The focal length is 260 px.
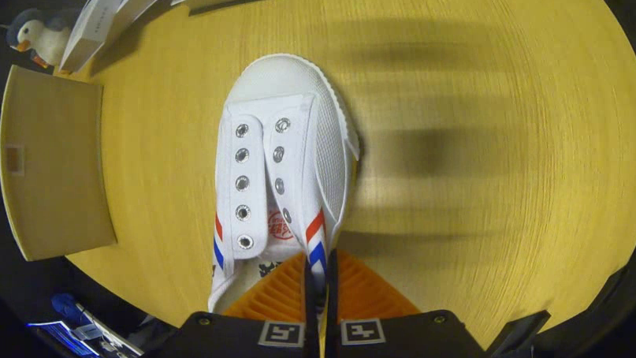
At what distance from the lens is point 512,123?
0.159 m

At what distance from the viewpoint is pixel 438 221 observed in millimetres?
185

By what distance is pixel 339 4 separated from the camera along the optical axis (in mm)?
179

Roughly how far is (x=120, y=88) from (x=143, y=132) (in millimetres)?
105

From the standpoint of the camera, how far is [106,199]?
28.4cm

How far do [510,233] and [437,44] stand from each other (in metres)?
0.191

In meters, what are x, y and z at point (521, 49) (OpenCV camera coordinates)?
(0.178, -0.122, 0.143)

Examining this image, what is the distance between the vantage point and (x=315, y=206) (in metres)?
0.130

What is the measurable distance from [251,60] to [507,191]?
25.5 cm

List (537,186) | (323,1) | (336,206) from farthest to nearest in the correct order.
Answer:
(323,1)
(537,186)
(336,206)

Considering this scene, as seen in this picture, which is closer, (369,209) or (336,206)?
(336,206)

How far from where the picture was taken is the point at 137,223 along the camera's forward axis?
26.8cm

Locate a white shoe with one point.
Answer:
[281, 165]

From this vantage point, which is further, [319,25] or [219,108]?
[219,108]

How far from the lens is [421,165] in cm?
18.3

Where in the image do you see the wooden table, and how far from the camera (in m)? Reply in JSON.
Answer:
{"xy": [480, 94], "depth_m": 0.163}

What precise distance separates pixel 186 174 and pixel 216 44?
0.507ft

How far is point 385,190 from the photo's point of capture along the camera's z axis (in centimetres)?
19.2

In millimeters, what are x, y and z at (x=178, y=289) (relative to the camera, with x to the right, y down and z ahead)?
(-173, 164, 264)
